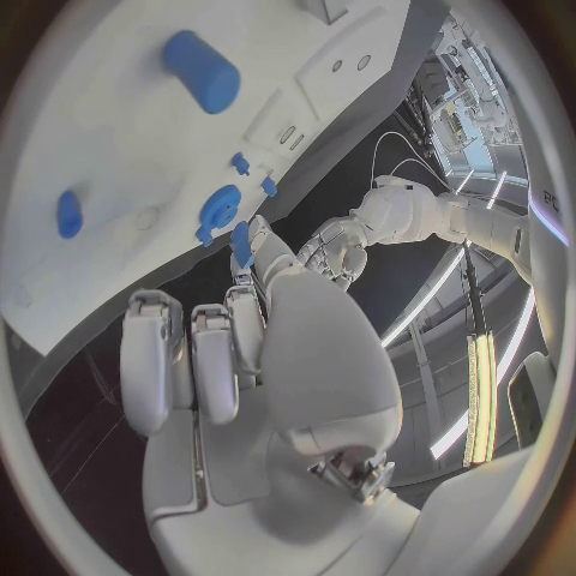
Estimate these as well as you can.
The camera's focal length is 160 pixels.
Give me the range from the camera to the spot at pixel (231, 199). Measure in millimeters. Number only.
186
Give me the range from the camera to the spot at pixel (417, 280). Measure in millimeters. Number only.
1090
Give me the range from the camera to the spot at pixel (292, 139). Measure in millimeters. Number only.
180
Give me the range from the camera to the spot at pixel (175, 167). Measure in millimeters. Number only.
90
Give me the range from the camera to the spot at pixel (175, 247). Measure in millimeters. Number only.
189
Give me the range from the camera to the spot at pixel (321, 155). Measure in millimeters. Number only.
341
